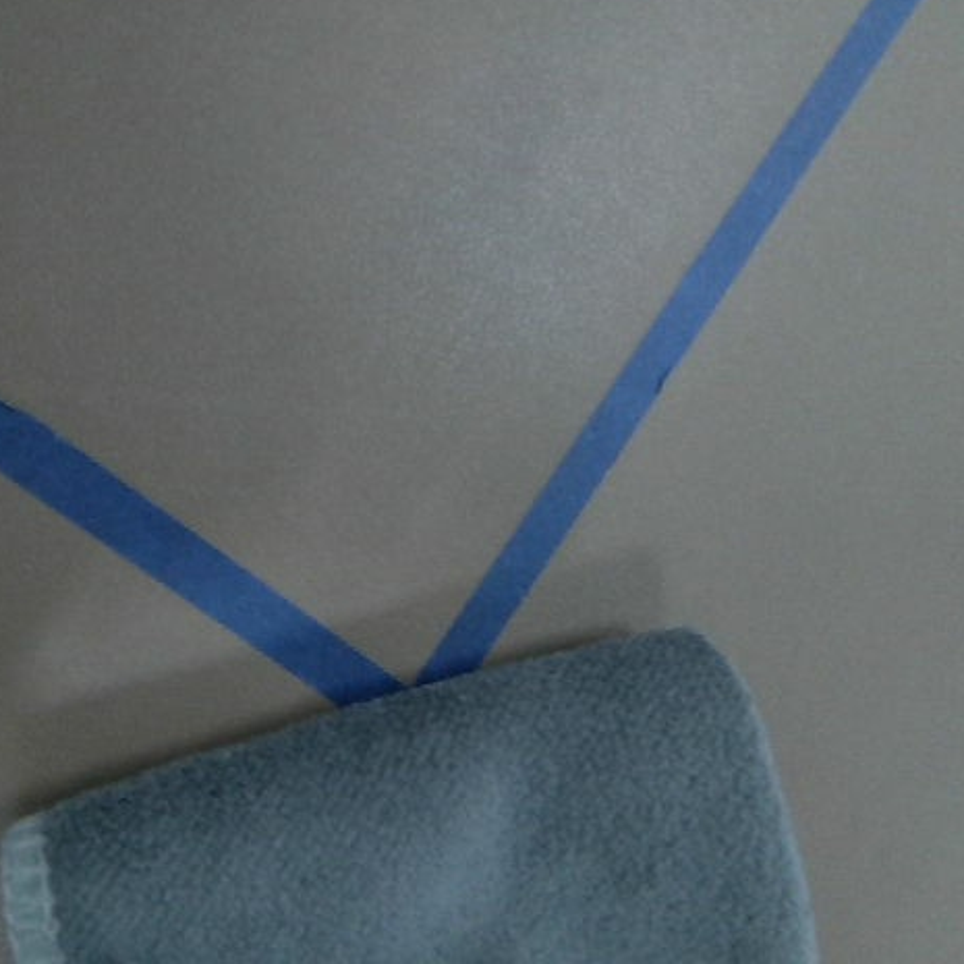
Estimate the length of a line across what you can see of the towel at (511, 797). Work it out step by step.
Actual span ≈ 12.6 cm
Edge pixels: (77, 797), (780, 797)
Span in pixels = 780 − 77 = 703 px
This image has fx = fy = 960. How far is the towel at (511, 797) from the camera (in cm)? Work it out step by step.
Depth = focal length × actual span ÷ span in pixels = 960 × 12.6 ÷ 703 = 17.2 cm
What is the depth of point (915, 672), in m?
0.226
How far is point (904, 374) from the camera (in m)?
0.215
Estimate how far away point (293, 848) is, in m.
0.155
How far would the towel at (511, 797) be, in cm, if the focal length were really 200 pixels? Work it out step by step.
Depth = focal length × actual span ÷ span in pixels = 200 × 12.6 ÷ 703 = 3.6 cm
